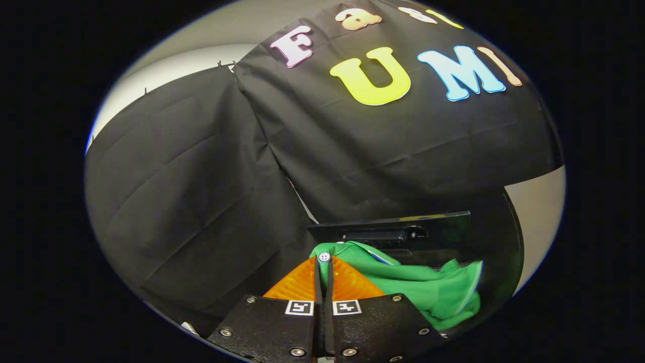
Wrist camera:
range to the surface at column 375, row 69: 0.525 m
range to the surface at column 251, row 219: 0.697 m
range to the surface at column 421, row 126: 0.566 m
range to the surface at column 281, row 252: 0.750 m
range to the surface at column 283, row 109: 0.719 m
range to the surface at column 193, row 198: 0.533 m
